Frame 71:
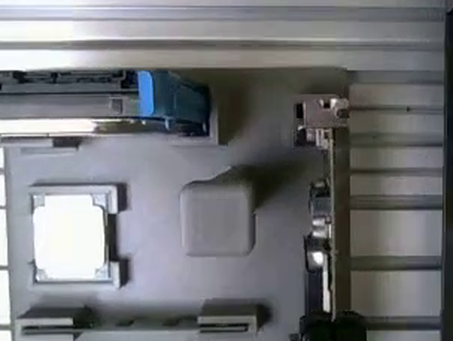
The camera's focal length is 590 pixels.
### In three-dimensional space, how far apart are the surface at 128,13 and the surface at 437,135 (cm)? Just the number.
20.8

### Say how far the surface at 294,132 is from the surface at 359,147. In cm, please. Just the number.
5.1

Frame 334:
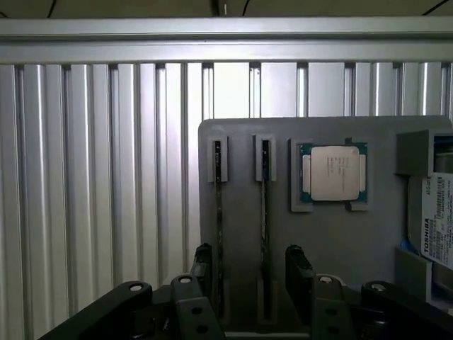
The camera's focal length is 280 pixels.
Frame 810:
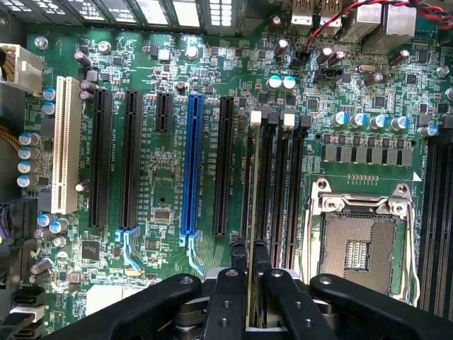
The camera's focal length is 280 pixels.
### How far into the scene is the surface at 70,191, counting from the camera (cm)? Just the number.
17.6

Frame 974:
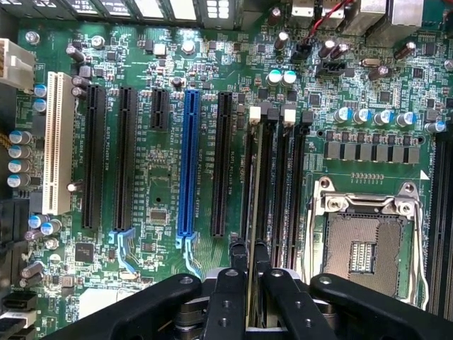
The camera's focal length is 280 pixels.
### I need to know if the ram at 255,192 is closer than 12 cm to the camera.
no

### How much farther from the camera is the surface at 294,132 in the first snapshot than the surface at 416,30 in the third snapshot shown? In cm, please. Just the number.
15.7

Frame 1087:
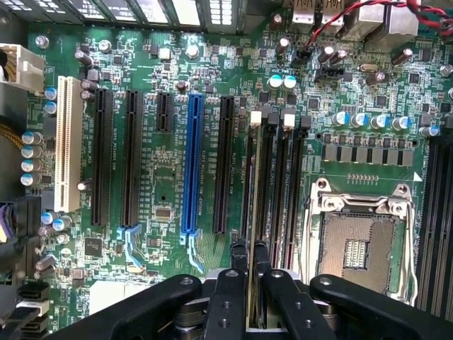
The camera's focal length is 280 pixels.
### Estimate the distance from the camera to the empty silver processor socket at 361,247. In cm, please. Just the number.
19.0

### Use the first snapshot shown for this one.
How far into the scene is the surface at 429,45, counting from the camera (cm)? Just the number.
35.5

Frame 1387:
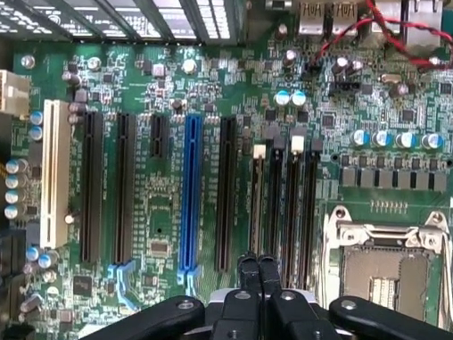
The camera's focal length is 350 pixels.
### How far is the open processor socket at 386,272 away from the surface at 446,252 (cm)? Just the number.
3.5

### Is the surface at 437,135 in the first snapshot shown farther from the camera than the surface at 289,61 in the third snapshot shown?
yes

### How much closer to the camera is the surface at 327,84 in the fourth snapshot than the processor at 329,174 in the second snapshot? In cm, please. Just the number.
3.5

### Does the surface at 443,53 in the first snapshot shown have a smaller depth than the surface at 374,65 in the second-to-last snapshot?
no

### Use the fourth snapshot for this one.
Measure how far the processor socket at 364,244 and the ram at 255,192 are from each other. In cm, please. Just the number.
8.0

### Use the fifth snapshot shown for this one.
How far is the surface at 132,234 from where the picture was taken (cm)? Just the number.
18.0

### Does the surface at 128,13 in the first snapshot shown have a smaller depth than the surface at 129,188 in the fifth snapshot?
no

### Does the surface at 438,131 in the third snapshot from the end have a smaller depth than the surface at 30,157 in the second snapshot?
yes

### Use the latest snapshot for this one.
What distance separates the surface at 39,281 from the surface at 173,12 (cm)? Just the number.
17.9

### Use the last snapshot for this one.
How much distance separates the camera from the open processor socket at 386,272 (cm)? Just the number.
20.3

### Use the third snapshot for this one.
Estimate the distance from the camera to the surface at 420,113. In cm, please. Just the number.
18.7

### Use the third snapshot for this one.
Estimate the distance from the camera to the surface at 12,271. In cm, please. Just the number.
16.8

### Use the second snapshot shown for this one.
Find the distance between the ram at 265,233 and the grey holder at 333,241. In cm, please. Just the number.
5.7

